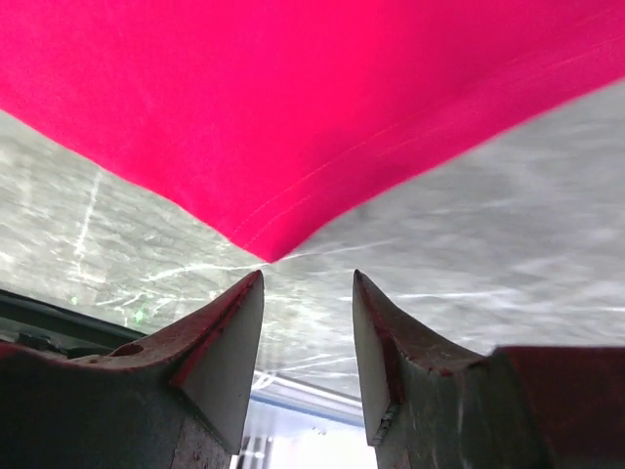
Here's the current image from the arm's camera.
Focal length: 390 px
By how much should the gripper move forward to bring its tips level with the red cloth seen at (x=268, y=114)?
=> approximately 1.6 cm
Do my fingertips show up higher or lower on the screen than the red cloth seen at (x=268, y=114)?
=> lower
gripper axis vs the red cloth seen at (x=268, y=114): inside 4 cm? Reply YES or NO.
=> NO
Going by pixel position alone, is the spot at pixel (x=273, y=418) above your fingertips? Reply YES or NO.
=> NO
